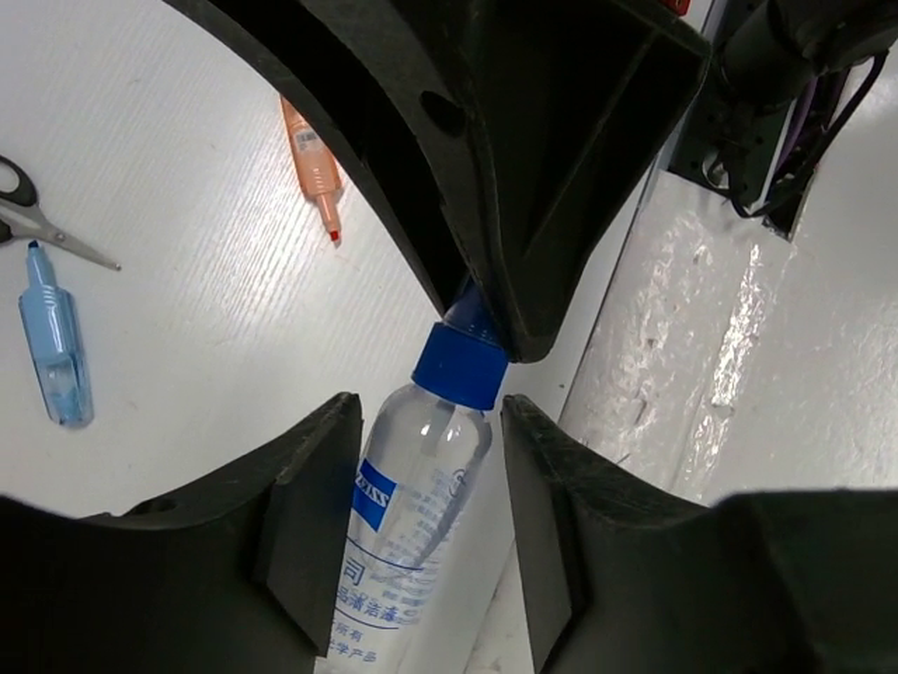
Operator: Do we move right or left to line up with the scissors at x=20, y=202?
Robot: left
Operator: Do we move right or left to line up with the orange marker at x=316, y=167?
Robot: left
Operator: Do we move right or left to line up with the light blue marker at x=45, y=305?
Robot: left
Operator: How much more forward travel do the fingers need to be level with the light blue marker at x=45, y=305 in centimeters?
Robot: approx. 14.3 cm
Operator: Report the distance the orange marker at x=316, y=167 lies ahead of the fingertips along the gripper's heading. (in centimeters)
Robot: approx. 23.4 cm
Operator: Depth reading at the scissors at x=20, y=202 in centimeters?
Robot: approx. 33.9 cm
